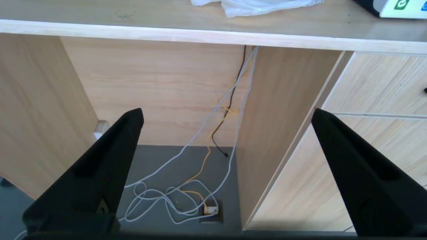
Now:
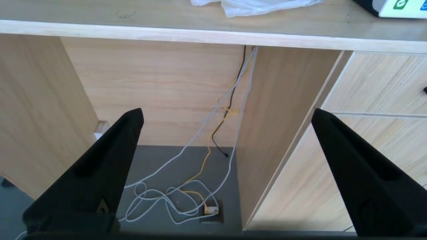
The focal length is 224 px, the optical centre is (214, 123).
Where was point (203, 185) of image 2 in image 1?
[203, 184]
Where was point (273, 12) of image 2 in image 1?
[273, 12]
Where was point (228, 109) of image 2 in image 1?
[228, 109]
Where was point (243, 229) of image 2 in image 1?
[243, 229]
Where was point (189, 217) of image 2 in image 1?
[188, 216]
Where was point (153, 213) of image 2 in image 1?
[152, 213]
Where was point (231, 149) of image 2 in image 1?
[231, 148]
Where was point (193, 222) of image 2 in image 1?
[193, 222]
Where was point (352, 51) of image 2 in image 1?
[353, 52]
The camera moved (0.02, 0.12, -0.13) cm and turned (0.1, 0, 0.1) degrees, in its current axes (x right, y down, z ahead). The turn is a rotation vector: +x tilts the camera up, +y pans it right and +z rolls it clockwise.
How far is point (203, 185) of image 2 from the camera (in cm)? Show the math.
In image 1: (203, 184)
Lens distortion: small
With the camera's turn undone = (203, 184) rotated by (-0.1, 0, -0.1) degrees = (203, 184)
Disparity in y = 184 − 185 = -1 px, too small to triangulate
Estimated depth ≈ 117.1 cm
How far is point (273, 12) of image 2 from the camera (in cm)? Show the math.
In image 1: (273, 12)
Lens distortion: small
With the camera's turn undone = (273, 12) rotated by (-0.1, 0, -0.1) degrees = (273, 12)
Disparity in x = 273 − 273 = 0 px, too small to triangulate
Estimated depth ≈ 34.2 cm
